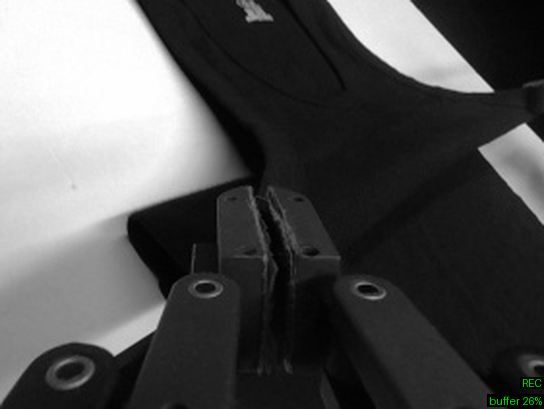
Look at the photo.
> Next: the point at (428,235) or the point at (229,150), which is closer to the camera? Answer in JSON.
{"value": "point at (229,150)"}
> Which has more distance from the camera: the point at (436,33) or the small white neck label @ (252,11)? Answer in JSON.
{"value": "point at (436,33)"}
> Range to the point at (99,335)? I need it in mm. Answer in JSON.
{"value_mm": 126}
